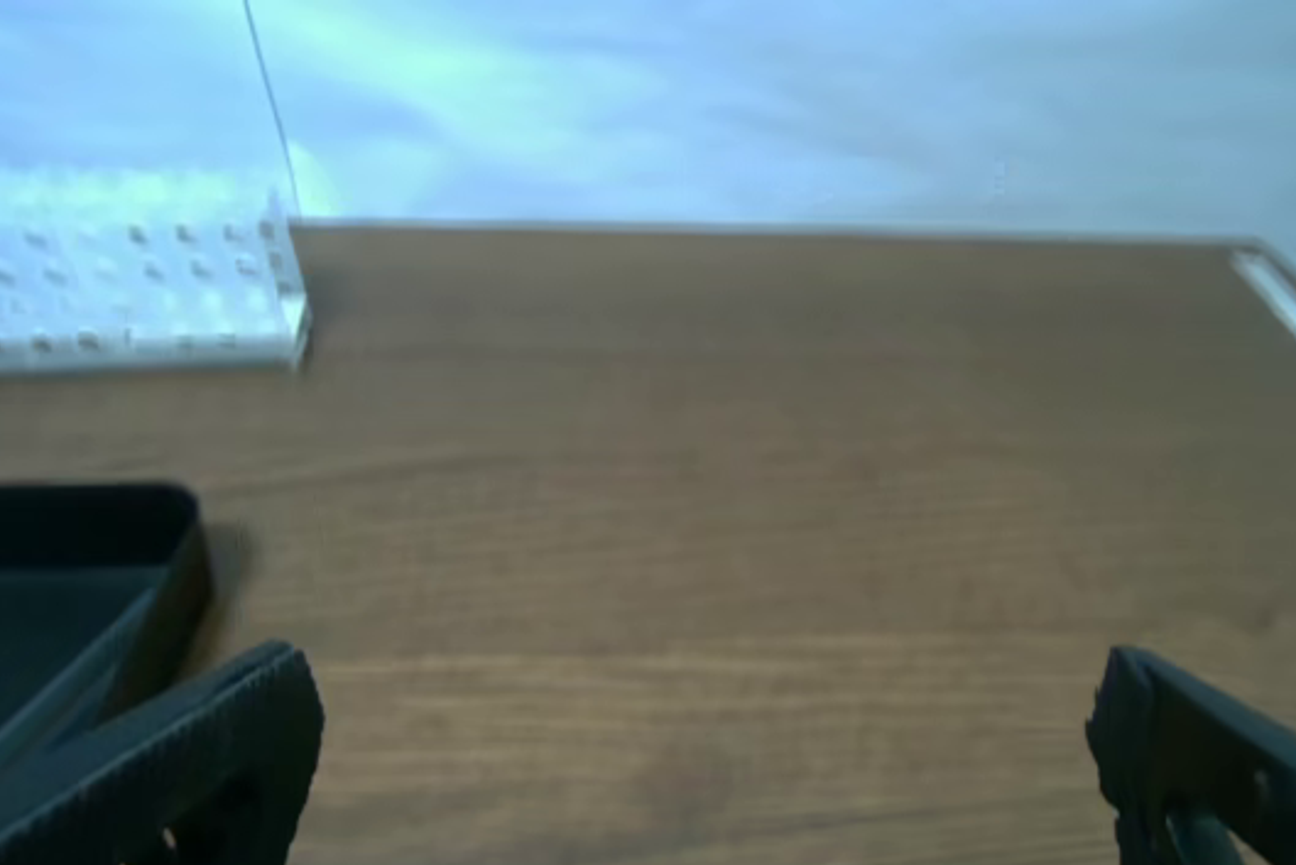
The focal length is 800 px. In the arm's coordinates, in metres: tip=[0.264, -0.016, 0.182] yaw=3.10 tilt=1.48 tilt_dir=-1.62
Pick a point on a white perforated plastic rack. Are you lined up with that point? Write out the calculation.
White perforated plastic rack: at (99, 270)
Where the gripper would land if lowered vertically: below the image
Gap right in the image ~ -0.314 m
Gap up in the image ~ 0.285 m
Image right, in the arm's axes = (cos(yaw), sin(yaw)) = (cos(3.10), sin(3.10)) = (-0.999, 0.042)
Image up, in the arm's axes = (-sin(yaw), cos(yaw)) = (-0.042, -0.999)
Move = gap right * image right + gap up * image up = -0.314 * (-0.999, 0.042) + 0.285 * (-0.042, -0.999) = (0.302, -0.298) m
Goal = tip + move = (0.264, -0.016) + (0.302, -0.298) = (0.566, -0.314) m
Distance to move = sqrt(0.302**2 + (-0.298)**2) = 0.424 m
Lined up (within 0.02 m)? 0.424 >= 0.02, so no
